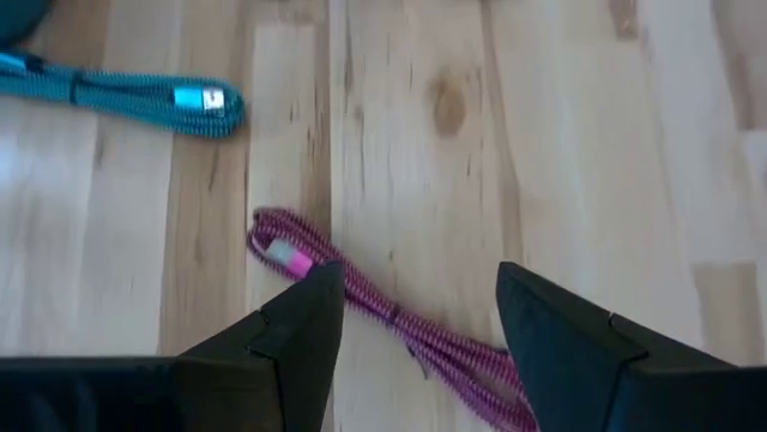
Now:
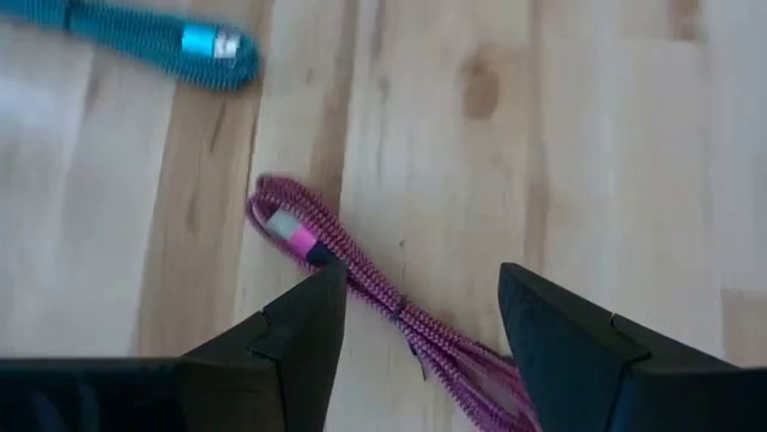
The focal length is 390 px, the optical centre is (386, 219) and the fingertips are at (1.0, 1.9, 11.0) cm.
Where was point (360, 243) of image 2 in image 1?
[352, 259]
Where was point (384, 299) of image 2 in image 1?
[378, 308]
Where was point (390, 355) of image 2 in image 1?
[390, 359]
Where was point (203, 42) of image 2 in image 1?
[193, 97]
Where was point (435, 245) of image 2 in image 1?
[421, 254]
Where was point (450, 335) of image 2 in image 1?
[443, 335]
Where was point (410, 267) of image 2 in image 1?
[400, 276]
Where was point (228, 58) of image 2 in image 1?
[217, 108]
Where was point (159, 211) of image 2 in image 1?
[169, 252]
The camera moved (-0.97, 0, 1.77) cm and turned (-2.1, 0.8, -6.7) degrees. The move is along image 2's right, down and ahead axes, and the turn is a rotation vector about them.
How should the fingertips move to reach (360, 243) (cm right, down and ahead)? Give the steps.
Match in image 1: (352, 259)
Lens distortion: small
Corrected for the turn = (352, 259) rotated by (2.1, -0.8, 6.7) degrees = (343, 240)
Parallax in x = 343 - 360 = -17 px
Pixels from centre = 343 - 386 = -43 px
Depth = (focal length × move right - pixels from centre × move ahead) / parallax = (390 × (-0.97) - (-43) × 1.77) / (-17) = (-378.3 - (-76.11)) / (-17) = -302.19 / (-17) = 17.8 cm
Right of the camera = (x - centre x) × depth / focal length = (360 - 386) × 17.8 / 390 = -1.2 cm
Down from the camera = (y - centre y) × depth / focal length = (243 - 219) × 17.8 / 390 = 1.1 cm
Offset = (right, down, depth) - fingertips = (-1.2, 1.1, 17.8) - (1.0, 1.9, 11.0) = (-2.2, -0.8, 6.8) cm
If I closed now, would that point be between the fingertips? no
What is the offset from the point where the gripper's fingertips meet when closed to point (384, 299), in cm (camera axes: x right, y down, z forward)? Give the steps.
Match in image 1: (378, 308)
Lens distortion: small
Corrected for the turn = (378, 308) rotated by (2.1, -0.8, 6.7) degrees = (363, 291)
Parallax in x = 363 - 384 = -21 px
Pixels from centre = 363 - 386 = -23 px
Depth = (focal length × move right - pixels from centre × move ahead) / parallax = (390 × (-0.97) - (-23) × 1.77) / (-21) = (-378.3 - (-40.71)) / (-21) = -337.59 / (-21) = 16.1 cm
Right of the camera = (x - centre x) × depth / focal length = (384 - 386) × 16.1 / 390 = -0.1 cm
Down from the camera = (y - centre y) × depth / focal length = (299 - 219) × 16.1 / 390 = 3.3 cm
Offset = (right, down, depth) - fingertips = (-0.1, 3.3, 16.1) - (1.0, 1.9, 11.0) = (-1.1, 1.4, 5.1) cm
If I closed now, would that point be between the fingertips? no
